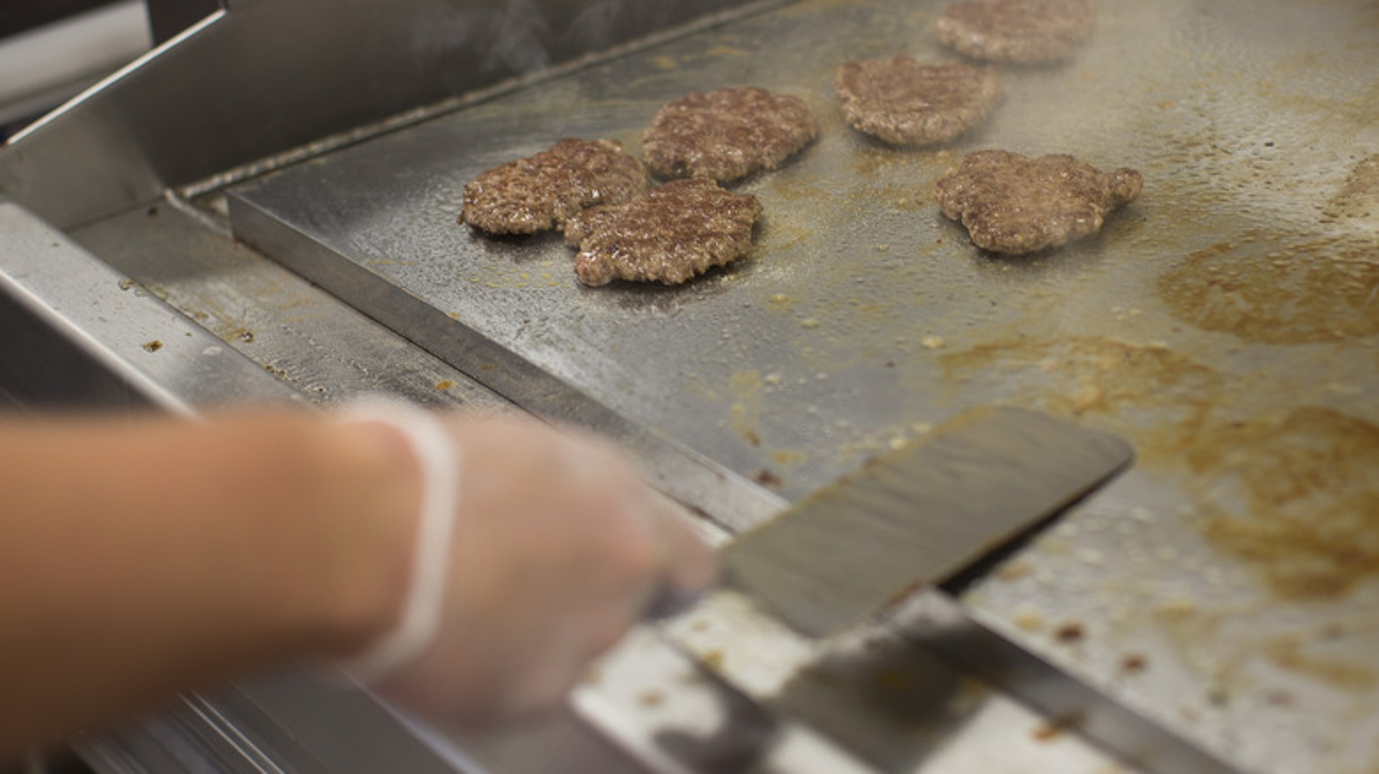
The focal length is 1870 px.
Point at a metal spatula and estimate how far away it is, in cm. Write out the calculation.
Location: (918, 516)
Edges: (741, 591), (1112, 435)
Apparent size = sqrt((1112 - 741)^2 + (591 - 435)^2) = 402 px
Physical size ≈ 16.0 cm
Distance = focal length * physical size / apparent size = 1870 * 16.0 / 402 = 74.4 cm
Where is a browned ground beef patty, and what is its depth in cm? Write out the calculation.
Location: (663, 234)
Edges: (566, 242), (761, 212)
Apparent size = sqrt((761 - 566)^2 + (242 - 212)^2) = 197 px
Physical size ≈ 10.3 cm
Distance = focal length * physical size / apparent size = 1870 * 10.3 / 197 = 97.8 cm
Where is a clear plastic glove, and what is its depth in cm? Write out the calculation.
Location: (540, 571)
Edges: (441, 720), (617, 455)
Apparent size = sqrt((617 - 441)^2 + (720 - 455)^2) = 318 px
Physical size ≈ 10.8 cm
Distance = focal length * physical size / apparent size = 1870 * 10.8 / 318 = 63.5 cm
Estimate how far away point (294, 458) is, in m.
0.595
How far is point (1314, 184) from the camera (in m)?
1.023
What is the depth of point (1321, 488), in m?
0.790
